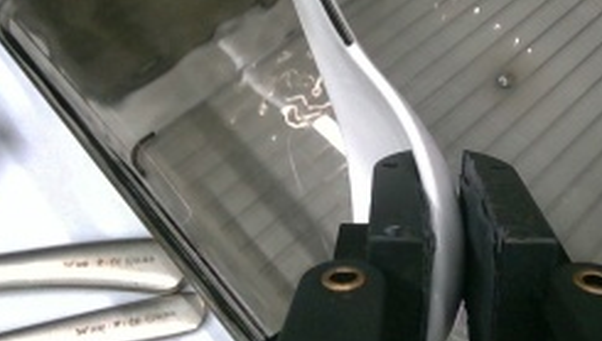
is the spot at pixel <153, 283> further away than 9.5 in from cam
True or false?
False
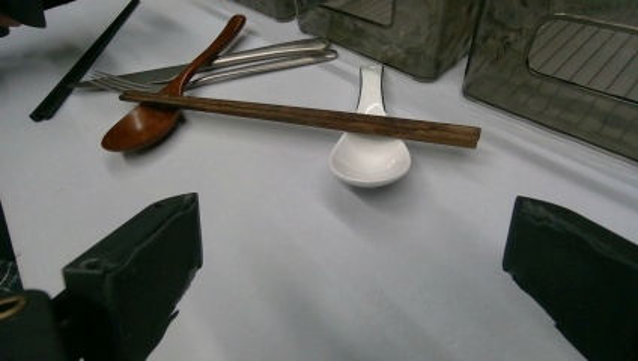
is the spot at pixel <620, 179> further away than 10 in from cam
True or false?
False
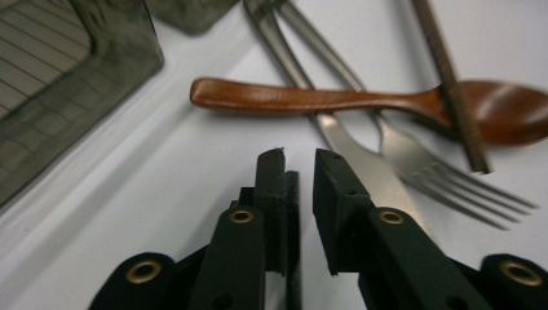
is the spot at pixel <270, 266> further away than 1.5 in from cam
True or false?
True
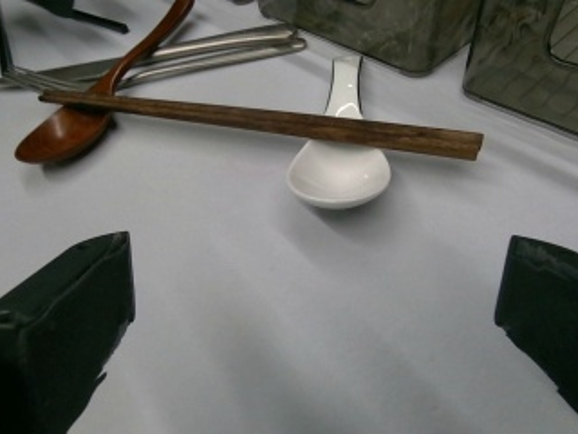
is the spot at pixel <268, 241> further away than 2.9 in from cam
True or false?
True
